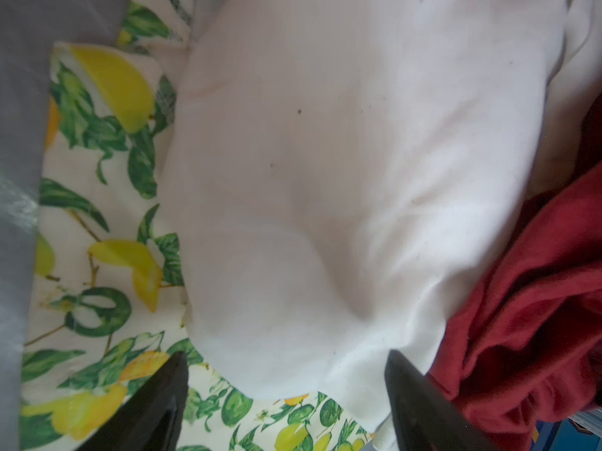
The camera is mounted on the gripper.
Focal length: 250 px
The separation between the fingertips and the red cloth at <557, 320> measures 14 centimetres.
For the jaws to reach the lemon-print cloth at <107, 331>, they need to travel 7 centimetres to the left, 1 centimetre up and 1 centimetre forward.
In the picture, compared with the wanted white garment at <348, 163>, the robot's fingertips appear lower.
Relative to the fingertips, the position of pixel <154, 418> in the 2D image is lower.
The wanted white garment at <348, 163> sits 7 centimetres from the gripper's fingertips.
